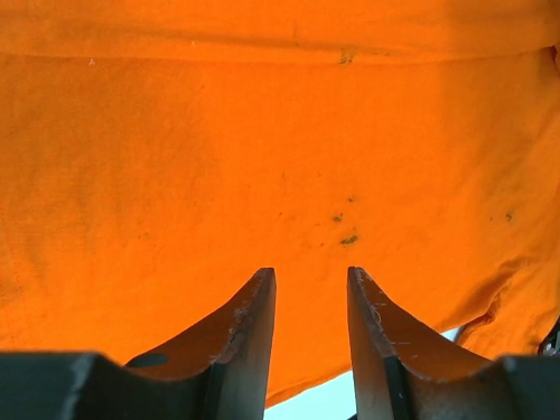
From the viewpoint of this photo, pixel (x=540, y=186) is 0.39 metres away.
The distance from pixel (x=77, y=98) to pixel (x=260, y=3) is 0.09 metres.
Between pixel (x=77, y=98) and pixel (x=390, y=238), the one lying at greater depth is pixel (x=390, y=238).
